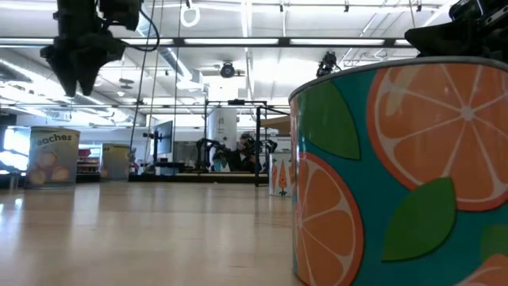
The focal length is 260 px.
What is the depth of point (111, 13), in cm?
50.0
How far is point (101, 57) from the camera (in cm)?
46.0
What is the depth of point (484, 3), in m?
0.374
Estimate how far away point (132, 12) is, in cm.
51.4
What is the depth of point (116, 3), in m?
0.495
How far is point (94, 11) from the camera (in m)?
0.485
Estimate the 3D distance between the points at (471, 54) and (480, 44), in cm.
2.6
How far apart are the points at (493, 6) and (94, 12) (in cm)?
65.4
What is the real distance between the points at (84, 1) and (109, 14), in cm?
4.4
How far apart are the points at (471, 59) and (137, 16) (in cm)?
58.5
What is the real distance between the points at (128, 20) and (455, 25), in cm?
56.7
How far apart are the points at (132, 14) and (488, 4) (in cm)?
59.8
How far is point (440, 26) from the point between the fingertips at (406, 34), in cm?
4.2
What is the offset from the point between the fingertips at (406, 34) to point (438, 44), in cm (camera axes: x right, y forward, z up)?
3.4, -1.8, -2.1
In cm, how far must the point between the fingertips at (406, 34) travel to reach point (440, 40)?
4.5
